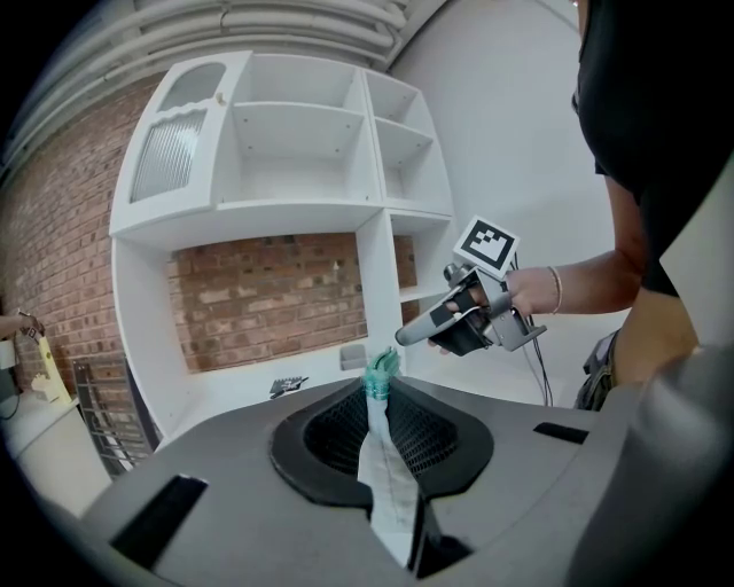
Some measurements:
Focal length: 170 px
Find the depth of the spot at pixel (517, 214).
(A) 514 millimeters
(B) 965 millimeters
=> A
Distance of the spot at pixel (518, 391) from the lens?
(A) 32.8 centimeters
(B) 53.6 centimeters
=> A
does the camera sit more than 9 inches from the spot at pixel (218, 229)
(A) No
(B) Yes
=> B
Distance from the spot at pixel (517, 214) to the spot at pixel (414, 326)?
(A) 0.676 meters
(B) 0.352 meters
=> A
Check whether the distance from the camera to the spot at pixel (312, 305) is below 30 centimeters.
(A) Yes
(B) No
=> B
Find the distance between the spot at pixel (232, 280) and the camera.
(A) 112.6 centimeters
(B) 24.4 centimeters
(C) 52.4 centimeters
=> C
